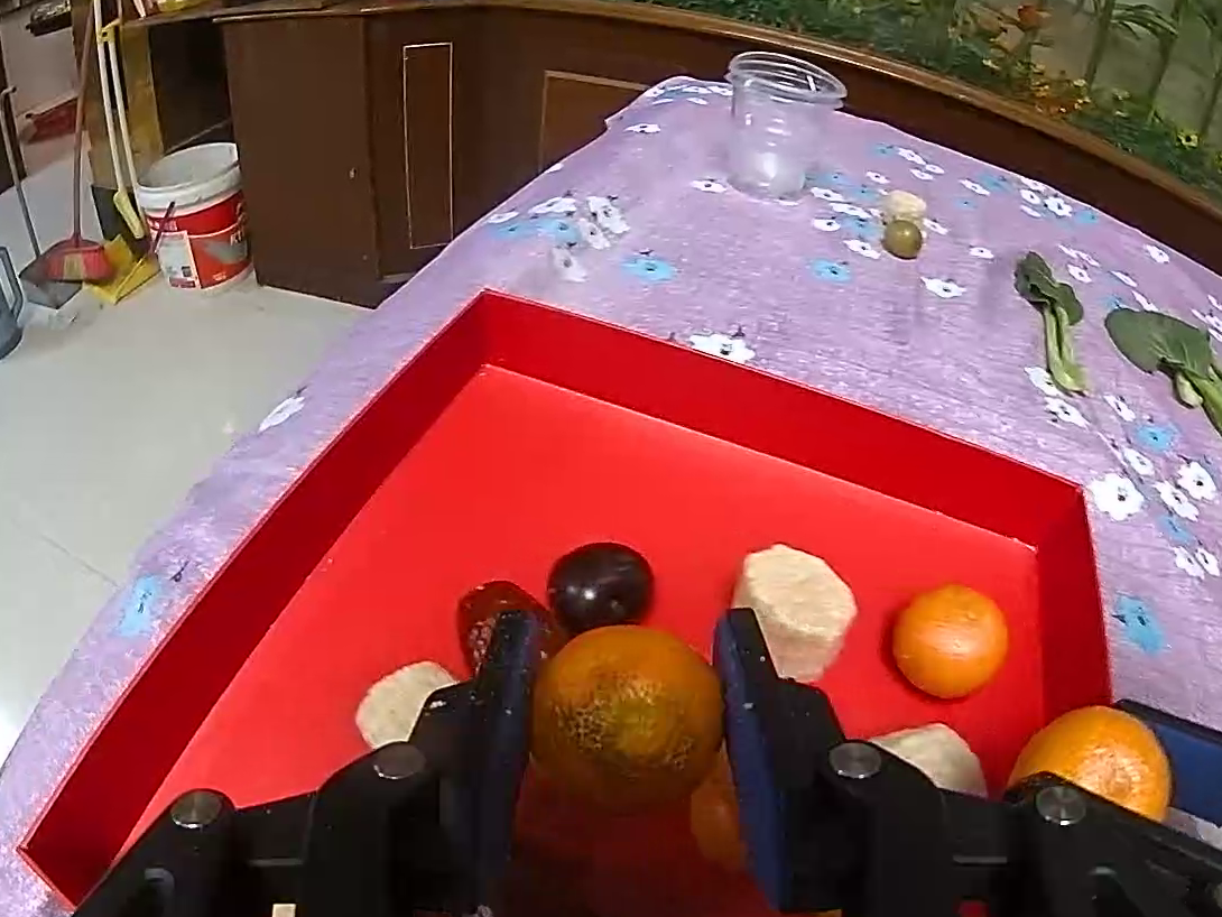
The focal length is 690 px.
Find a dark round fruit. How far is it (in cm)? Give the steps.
Pixel: (595, 582)
Endpoints: (548, 595), (651, 576)
Span in the image = √((651 - 548)² + (595 - 576)²) = 105 px
Real span ≈ 2.8 cm
Depth = focal length × real span / span in the image = 690 × 2.8 / 105 = 18.4 cm
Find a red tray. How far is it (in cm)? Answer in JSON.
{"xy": [539, 429], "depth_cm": 24.3}
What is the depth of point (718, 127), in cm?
50.9
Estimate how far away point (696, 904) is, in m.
0.136
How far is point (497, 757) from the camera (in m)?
0.085
